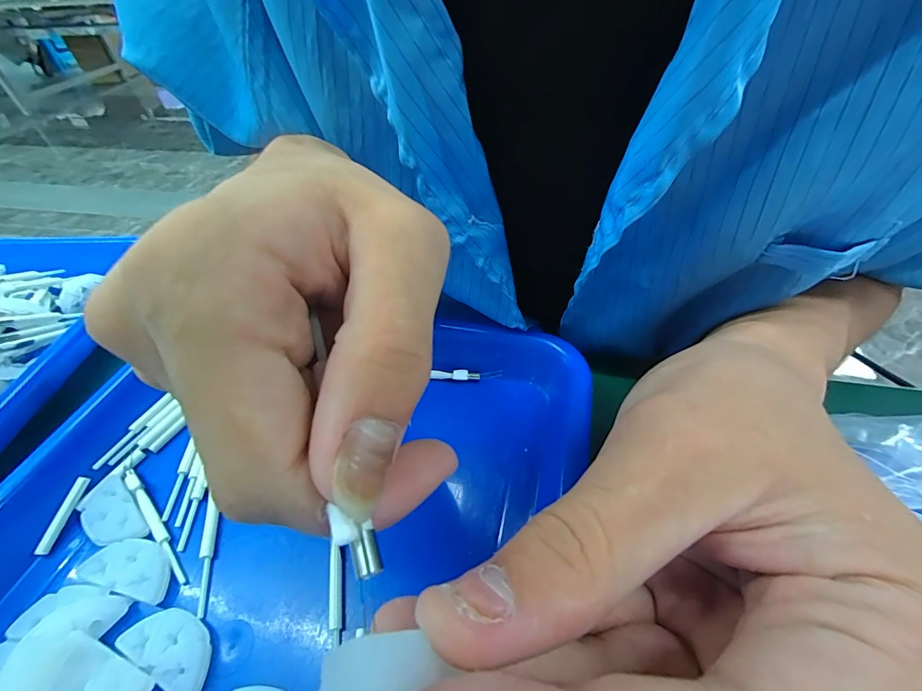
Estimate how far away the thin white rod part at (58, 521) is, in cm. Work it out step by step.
Edges: (85, 477), (39, 556)
Actual size ≈ 4.2 cm
Size in pixels = √((85 - 39)² + (556 - 477)²) = 91 px
Focal length ≈ 410 px
Depth = focal length · actual size / size in pixels = 410 · 4.2 / 91 = 18.9 cm
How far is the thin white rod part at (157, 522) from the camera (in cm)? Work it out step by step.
Edges: (126, 470), (187, 584)
Actual size ≈ 6.0 cm
Size in pixels = √((187 - 126)² + (584 - 470)²) = 129 px
Depth = focal length · actual size / size in pixels = 410 · 6.0 / 129 = 19.1 cm
